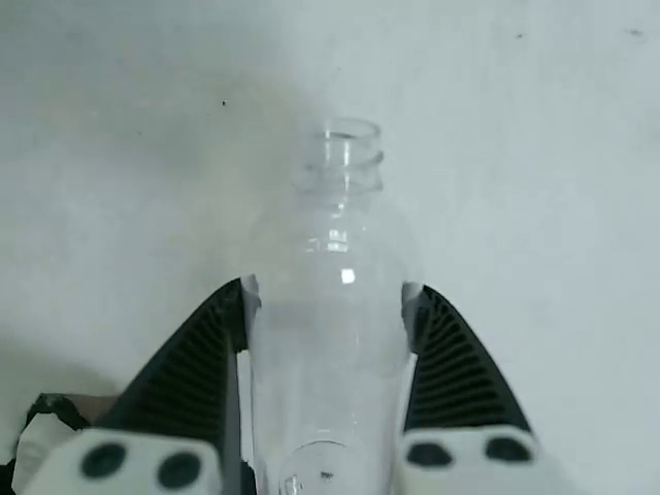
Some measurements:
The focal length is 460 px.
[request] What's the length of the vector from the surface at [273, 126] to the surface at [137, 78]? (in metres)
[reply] 0.044 metres.
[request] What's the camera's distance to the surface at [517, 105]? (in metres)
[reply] 0.143 metres.
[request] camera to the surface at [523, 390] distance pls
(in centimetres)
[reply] 19.5 centimetres.
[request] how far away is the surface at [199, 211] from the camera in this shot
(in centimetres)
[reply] 16.6 centimetres.
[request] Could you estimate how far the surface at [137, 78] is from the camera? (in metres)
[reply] 0.147 metres.
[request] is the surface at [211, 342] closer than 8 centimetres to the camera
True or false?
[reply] False.
